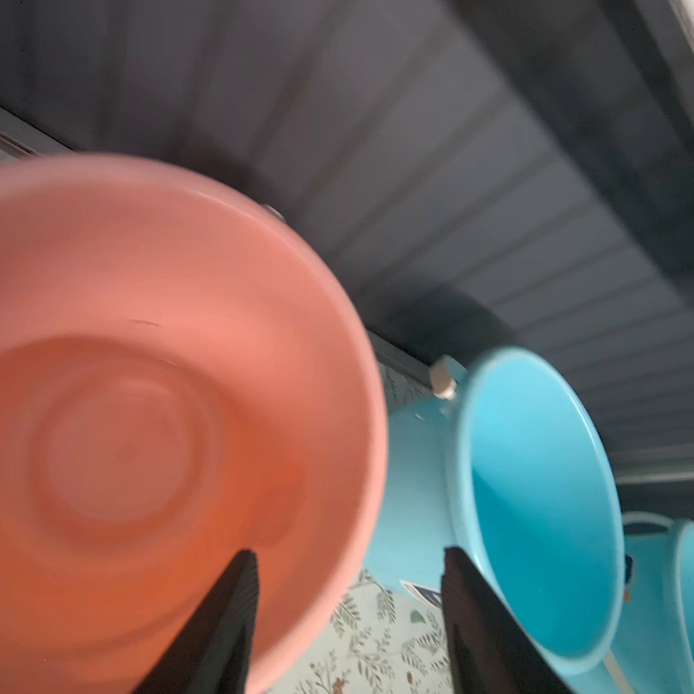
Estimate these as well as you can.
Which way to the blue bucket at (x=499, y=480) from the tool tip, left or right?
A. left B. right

B

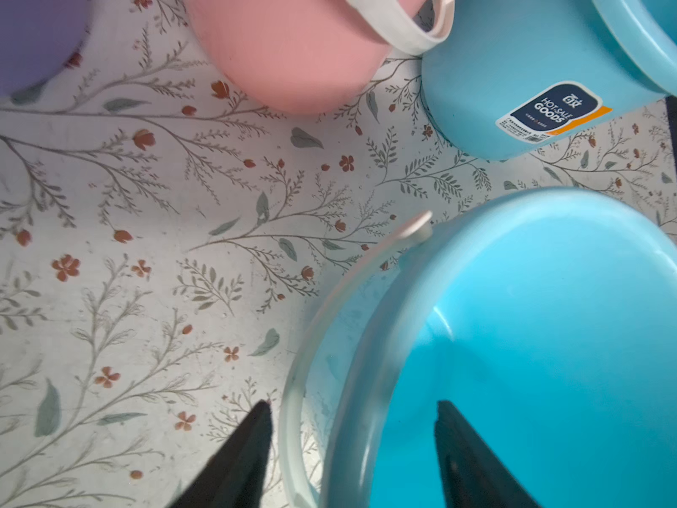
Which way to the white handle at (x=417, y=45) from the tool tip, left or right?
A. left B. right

B

